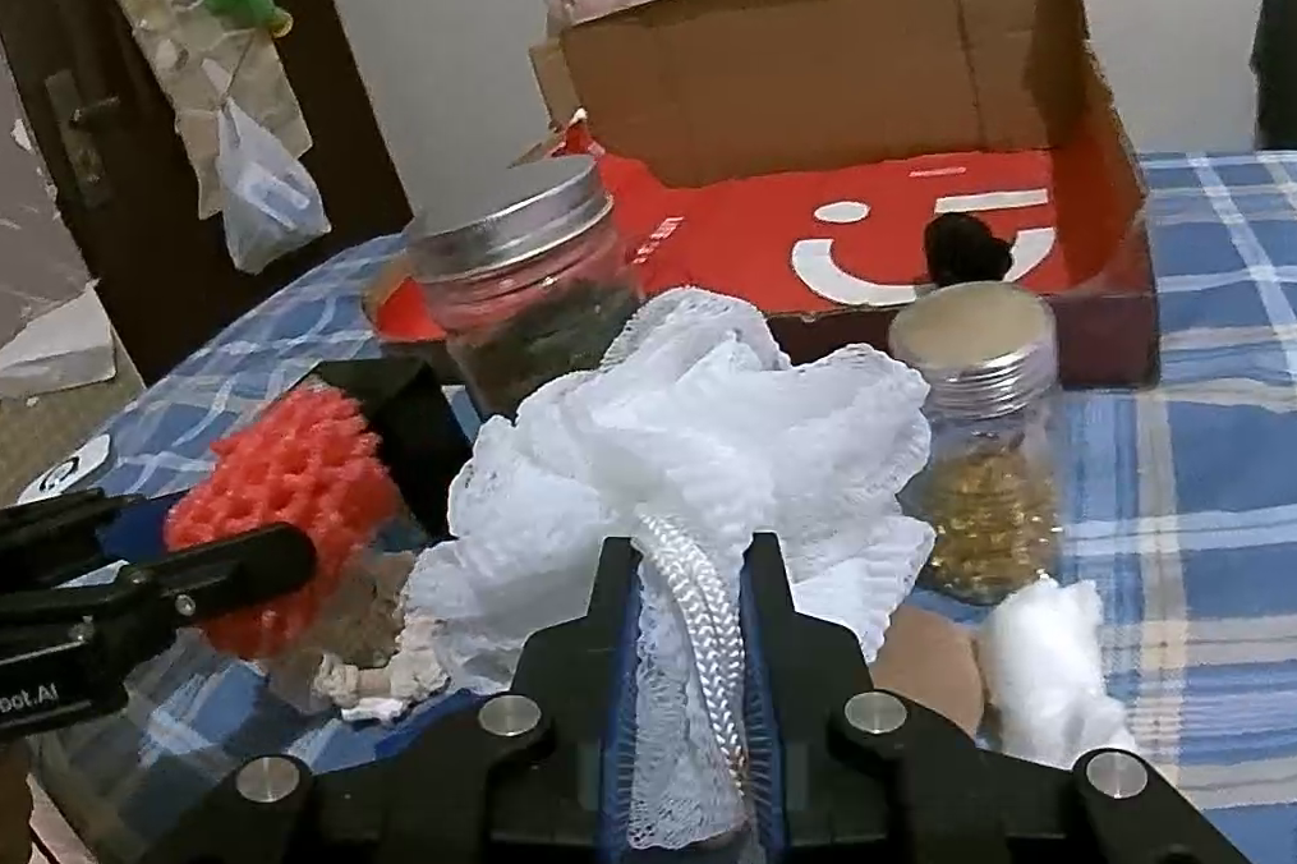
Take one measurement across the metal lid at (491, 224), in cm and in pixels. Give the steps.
True span ≈ 5.3 cm
Edges: (410, 260), (601, 178)
Span in pixels = √((601 - 410)² + (260 - 178)²) = 208 px
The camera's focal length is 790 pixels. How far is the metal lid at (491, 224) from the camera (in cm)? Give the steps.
Distance = focal length · true span / span in pixels = 790 · 5.3 / 208 = 20.1 cm
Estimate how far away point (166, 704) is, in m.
0.237
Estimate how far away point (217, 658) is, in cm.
25.5
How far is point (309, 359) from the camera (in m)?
0.499
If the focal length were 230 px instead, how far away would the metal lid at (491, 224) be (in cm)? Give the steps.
Distance = focal length · true span / span in pixels = 230 · 5.3 / 208 = 5.9 cm
